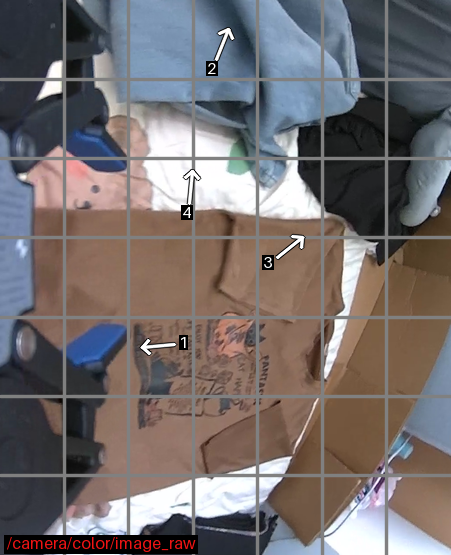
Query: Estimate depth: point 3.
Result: about 56.2 centimeters
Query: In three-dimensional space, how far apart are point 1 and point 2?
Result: about 45.9 centimeters
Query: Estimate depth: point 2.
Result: about 32.7 centimeters
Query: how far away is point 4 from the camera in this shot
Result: about 46.1 centimeters
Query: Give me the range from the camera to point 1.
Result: about 47.0 centimeters
